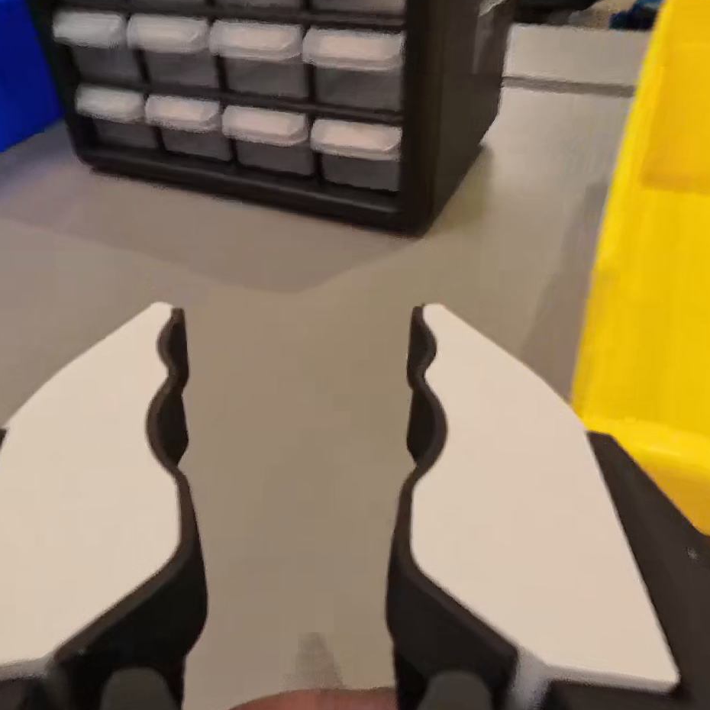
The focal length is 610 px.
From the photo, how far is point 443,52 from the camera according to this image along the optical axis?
11.78 inches

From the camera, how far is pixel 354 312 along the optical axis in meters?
0.31

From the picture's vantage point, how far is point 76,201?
0.41 m

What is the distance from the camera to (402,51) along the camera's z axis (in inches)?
11.63

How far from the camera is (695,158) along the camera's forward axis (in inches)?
15.06

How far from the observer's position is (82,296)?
0.33m

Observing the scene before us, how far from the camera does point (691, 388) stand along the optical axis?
0.877 ft

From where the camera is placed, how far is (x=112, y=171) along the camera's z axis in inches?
16.76

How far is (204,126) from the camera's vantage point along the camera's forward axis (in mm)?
370
